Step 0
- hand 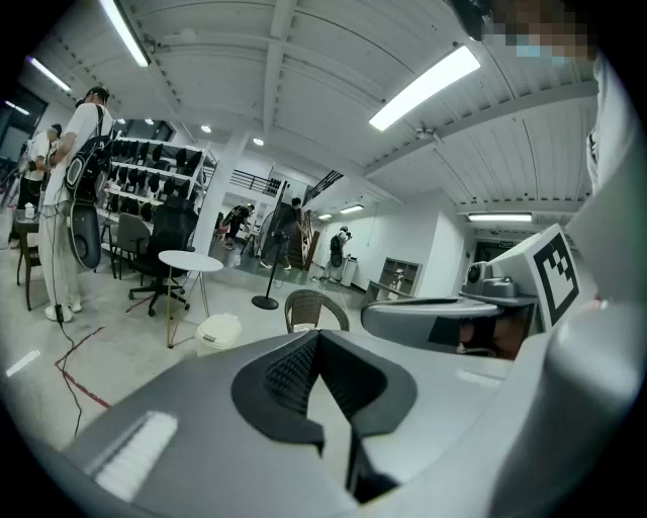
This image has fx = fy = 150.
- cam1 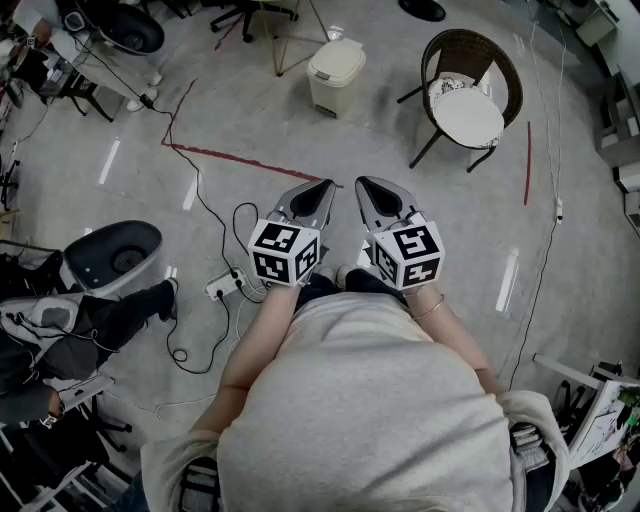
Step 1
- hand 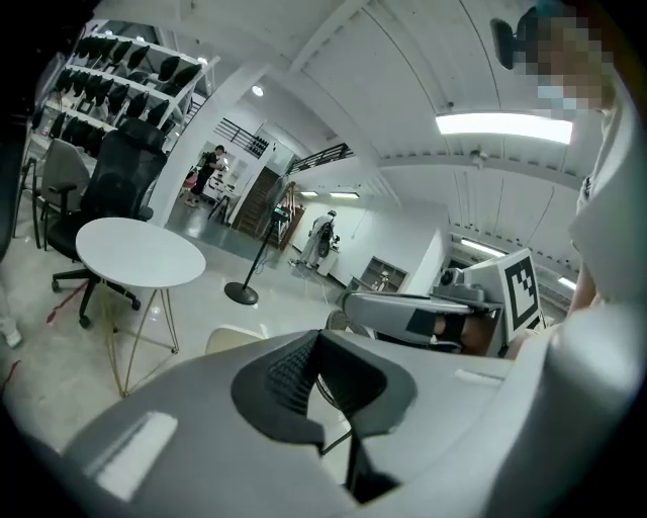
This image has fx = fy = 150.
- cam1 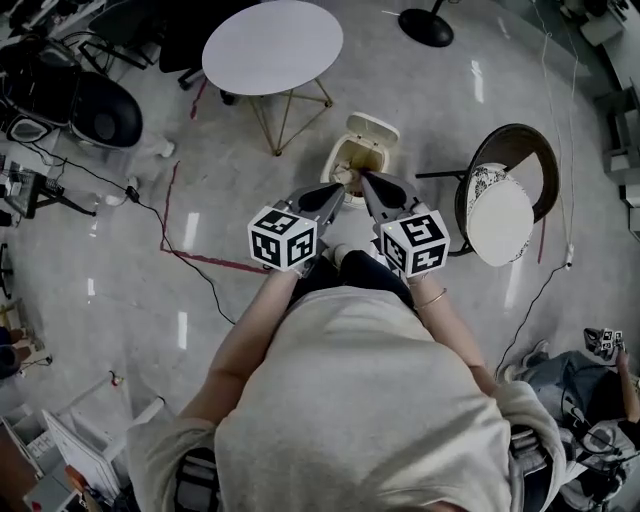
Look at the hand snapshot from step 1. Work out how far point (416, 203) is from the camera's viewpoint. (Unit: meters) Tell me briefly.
Point (416, 203) sits about 3.0 meters away.
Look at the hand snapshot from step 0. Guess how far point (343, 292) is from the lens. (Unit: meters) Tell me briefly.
Its depth is about 3.2 meters.
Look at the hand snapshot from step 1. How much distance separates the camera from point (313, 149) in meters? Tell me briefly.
Maybe 6.5 meters.
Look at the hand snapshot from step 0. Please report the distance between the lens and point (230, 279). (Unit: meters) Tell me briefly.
It's roughly 2.4 meters from the lens.
